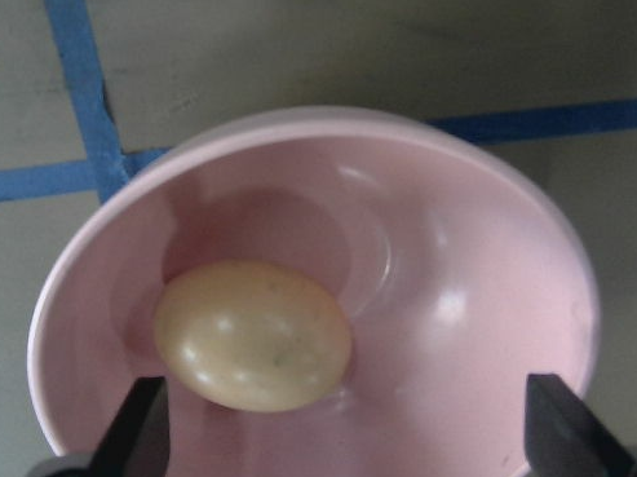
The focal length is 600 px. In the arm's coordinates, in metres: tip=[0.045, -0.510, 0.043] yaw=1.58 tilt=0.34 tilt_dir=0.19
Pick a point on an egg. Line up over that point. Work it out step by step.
Egg: at (248, 332)
Where the gripper would land: (335, 351)
Error right in the picture ≈ -0.025 m
Error up in the picture ≈ 0.010 m
Picture right, in the arm's axes = (cos(yaw), sin(yaw)) = (cos(1.58), sin(1.58)) = (-0.009, 1.000)
Picture up, in the arm's axes = (-sin(yaw), cos(yaw)) = (-1.000, -0.009)
Move = error right * picture right + error up * picture up = -0.025 * (-0.009, 1.000) + 0.010 * (-1.000, -0.009) = (-0.010, -0.025) m
New position = tip + move = (0.045, -0.510) + (-0.010, -0.025) = (0.035, -0.535) m
Distance to move = sqrt((-0.010)^2 + (-0.025)^2) = 0.027 m
Lined up before moving (within 0.02 m)? 0.027 >= 0.02, so no
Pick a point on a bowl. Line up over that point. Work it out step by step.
Bowl: at (458, 274)
Where the gripper would land: (335, 351)
Error right in the picture ≈ 0.038 m
Error up in the picture ≈ 0.018 m
Picture right, in the arm's axes = (cos(yaw), sin(yaw)) = (cos(1.58), sin(1.58)) = (-0.009, 1.000)
Picture up, in the arm's axes = (-sin(yaw), cos(yaw)) = (-1.000, -0.009)
Move = error right * picture right + error up * picture up = 0.038 * (-0.009, 1.000) + 0.018 * (-1.000, -0.009) = (-0.018, 0.038) m
New position = tip + move = (0.045, -0.510) + (-0.018, 0.038) = (0.027, -0.472) m
Distance to move = sqrt((-0.018)^2 + 0.038^2) = 0.042 m
Lined up before moving (within 0.02 m)? 0.042 >= 0.02, so no
